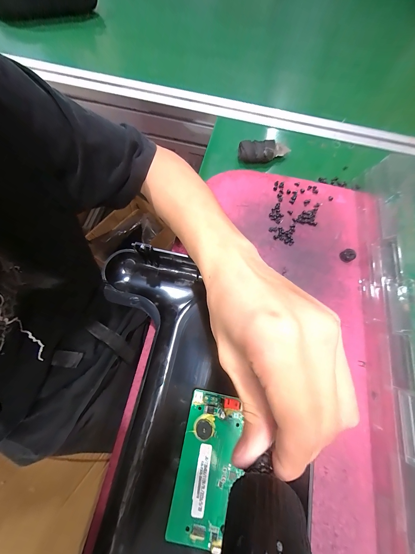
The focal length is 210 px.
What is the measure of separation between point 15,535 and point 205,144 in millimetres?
752

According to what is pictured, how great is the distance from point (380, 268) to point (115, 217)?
935 millimetres

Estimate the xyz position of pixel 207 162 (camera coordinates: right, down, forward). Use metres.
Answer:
(-0.001, -0.173, 0.318)

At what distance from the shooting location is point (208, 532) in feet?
0.544

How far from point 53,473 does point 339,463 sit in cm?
57.6

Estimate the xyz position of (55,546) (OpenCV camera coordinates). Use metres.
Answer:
(-0.258, 0.458, 0.359)

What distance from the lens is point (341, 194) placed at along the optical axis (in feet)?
0.930

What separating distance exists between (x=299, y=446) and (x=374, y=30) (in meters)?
0.574

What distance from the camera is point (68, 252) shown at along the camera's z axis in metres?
0.287

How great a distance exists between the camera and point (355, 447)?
19.7 cm

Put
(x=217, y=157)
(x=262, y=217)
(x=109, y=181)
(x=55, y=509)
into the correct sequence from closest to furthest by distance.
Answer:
(x=109, y=181) < (x=262, y=217) < (x=217, y=157) < (x=55, y=509)

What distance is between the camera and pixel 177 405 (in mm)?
198

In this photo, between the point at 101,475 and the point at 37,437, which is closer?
the point at 37,437

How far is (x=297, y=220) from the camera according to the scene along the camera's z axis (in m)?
0.269

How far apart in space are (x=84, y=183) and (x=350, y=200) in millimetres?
327

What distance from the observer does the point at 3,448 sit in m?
0.322

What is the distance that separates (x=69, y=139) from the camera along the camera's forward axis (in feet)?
0.677

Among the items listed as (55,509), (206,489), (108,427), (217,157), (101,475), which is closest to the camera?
(206,489)

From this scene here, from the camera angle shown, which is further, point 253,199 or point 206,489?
point 253,199

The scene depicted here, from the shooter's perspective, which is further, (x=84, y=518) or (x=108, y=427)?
(x=84, y=518)

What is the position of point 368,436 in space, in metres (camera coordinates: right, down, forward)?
(0.153, 0.151, 0.200)

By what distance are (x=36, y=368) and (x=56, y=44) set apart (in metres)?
0.630

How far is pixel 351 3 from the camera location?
24.5 centimetres
